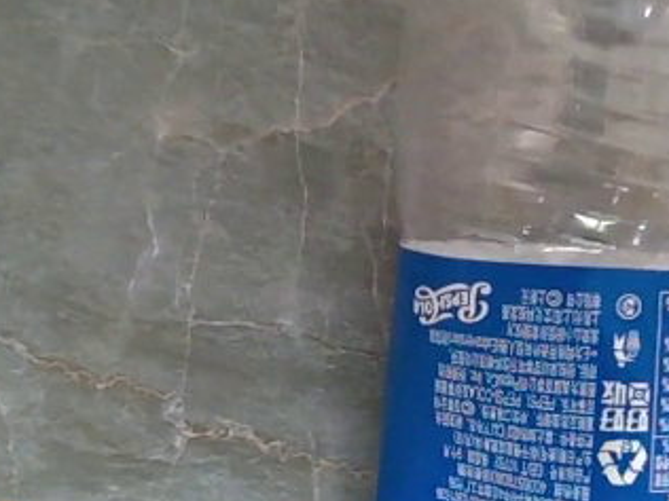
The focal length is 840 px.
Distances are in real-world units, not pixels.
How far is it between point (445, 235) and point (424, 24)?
4.3 cm

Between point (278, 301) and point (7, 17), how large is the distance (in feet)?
0.235

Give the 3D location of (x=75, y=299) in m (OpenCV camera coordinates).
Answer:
(-0.048, 0.009, 0.163)

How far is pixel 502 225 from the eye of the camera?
6.65 inches

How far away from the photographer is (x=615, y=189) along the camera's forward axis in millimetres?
170

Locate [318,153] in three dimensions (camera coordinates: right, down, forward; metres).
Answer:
(-0.003, -0.019, 0.165)

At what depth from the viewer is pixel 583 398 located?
0.120 meters

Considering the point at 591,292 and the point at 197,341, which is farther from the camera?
the point at 197,341

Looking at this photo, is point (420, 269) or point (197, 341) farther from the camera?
point (197, 341)

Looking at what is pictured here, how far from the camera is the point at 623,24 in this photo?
168 mm

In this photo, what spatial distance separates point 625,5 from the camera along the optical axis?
16.8 centimetres

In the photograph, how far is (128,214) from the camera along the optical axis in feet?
0.533

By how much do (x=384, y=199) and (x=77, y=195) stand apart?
58 mm

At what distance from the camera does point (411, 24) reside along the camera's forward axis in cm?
16.4

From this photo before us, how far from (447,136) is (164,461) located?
8.5 cm

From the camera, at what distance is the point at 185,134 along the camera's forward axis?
162 mm
